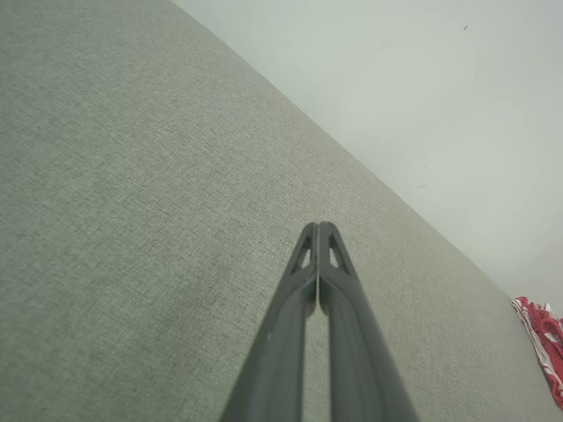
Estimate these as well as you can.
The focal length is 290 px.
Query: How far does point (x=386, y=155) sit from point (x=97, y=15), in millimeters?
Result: Around 504 mm.
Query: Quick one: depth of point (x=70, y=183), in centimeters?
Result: Roughly 16.4 cm.
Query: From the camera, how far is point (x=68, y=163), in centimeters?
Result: Its depth is about 16.9 cm.
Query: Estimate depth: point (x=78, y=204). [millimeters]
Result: It's 159 mm away.
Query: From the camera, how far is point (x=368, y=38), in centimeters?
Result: Somewhere near 49.3 cm.
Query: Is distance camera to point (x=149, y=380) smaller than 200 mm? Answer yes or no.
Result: yes
